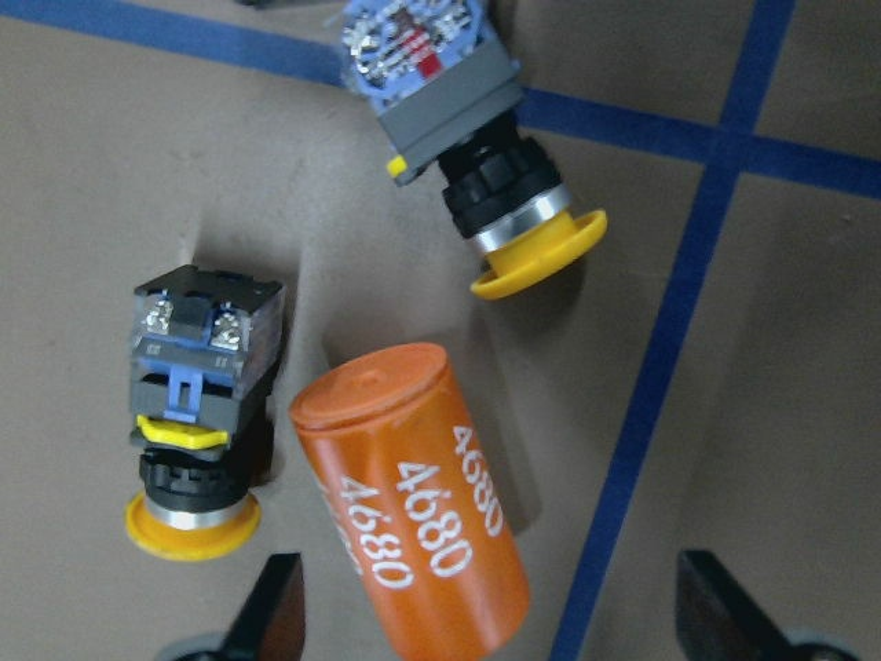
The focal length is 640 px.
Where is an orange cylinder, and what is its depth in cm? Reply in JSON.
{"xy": [383, 426], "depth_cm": 15.5}
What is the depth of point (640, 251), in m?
0.184
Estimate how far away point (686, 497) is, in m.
0.208
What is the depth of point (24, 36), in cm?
17.0
